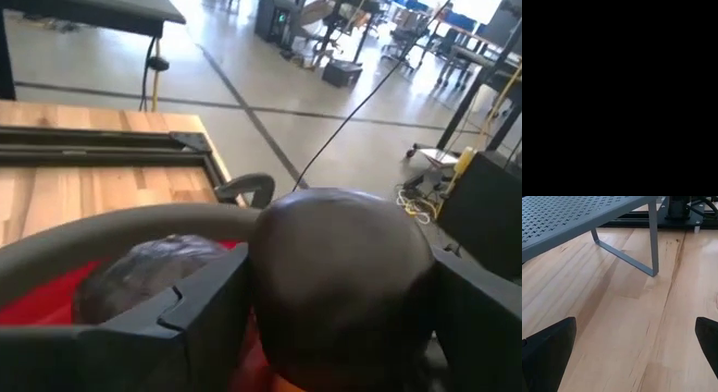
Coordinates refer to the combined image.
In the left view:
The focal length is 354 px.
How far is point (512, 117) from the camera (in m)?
2.514
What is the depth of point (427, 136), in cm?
391.4
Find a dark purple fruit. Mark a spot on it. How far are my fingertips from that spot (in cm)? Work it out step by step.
Where the fingertips would meet: pixel (346, 259), depth: about 10.9 cm
Dark purple fruit: pixel (340, 271), depth: about 8.1 cm
Forward = object depth - fingertip depth = 8.1 - 10.9 = -2.8 cm
Right of the fingertips: about -0.4 cm
Down from the fingertips: about -0.2 cm
Total distance = sqrt(forward^2 + right^2 + down^2) = sqrt((-2.8)^2 + (-0.4)^2 + (-0.2)^2) = 2.8 cm
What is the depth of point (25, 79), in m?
2.296
